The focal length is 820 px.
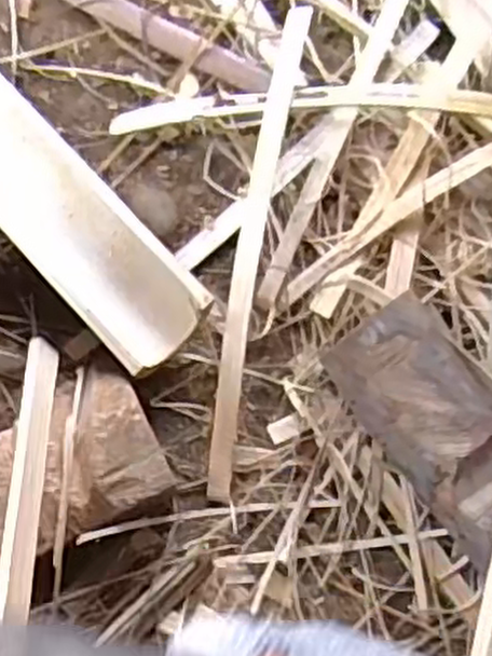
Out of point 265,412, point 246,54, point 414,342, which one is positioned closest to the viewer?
point 414,342

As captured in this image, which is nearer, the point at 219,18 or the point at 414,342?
the point at 414,342

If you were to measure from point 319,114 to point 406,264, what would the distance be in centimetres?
12.9

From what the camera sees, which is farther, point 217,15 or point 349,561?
point 217,15

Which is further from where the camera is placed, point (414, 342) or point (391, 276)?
point (391, 276)

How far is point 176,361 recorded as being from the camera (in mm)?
600

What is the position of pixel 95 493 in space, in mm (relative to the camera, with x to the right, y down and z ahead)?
(-96, 106, 513)

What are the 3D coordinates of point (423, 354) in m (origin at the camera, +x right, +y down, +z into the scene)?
(0.107, 0.019, 0.532)

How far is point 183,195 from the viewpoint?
63.8cm

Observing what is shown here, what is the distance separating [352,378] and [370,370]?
0.014 meters

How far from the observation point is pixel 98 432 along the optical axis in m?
0.523

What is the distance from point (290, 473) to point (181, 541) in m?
0.090

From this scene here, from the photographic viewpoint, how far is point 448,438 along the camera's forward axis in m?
0.529

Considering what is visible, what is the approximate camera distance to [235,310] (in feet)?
1.868

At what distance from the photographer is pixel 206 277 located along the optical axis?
625 mm

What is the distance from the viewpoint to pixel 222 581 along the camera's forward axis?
547mm

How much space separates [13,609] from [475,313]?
1.289 ft

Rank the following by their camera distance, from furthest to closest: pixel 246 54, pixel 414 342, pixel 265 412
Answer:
1. pixel 246 54
2. pixel 265 412
3. pixel 414 342

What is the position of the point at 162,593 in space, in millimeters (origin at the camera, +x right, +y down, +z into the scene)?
(-56, 180, 537)

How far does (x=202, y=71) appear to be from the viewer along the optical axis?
666mm

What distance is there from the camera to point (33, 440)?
39.0 cm

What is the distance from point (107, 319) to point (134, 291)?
0.028 meters

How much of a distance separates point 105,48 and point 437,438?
397 mm
